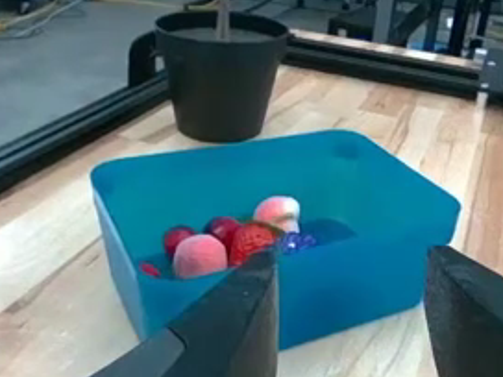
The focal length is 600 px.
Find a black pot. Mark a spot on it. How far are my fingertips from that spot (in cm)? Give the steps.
Where the fingertips would meet: pixel (348, 275), depth: about 11.0 cm
Black pot: pixel (222, 72), depth: about 51.4 cm
Ahead = object depth - fingertip depth = 51.4 - 11.0 = 40.4 cm
Right of the fingertips: about -7.0 cm
Down from the fingertips: about -10.3 cm
Distance = sqrt(ahead^2 + right^2 + down^2) = sqrt(40.4^2 + (-7.0)^2 + (-10.3)^2) = 42.3 cm
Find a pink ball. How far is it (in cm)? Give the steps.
Position in the image: (202, 255)
Opposite edges: (174, 256), (226, 256)
Apparent size = 226 - 174 = 52 px
Real size: about 3.1 cm
Depth = focal length * real size / apparent size = 600 * 3.1 / 52 = 35.8 cm
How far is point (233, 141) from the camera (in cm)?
56.7
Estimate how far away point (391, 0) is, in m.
2.081
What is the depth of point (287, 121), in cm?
62.8
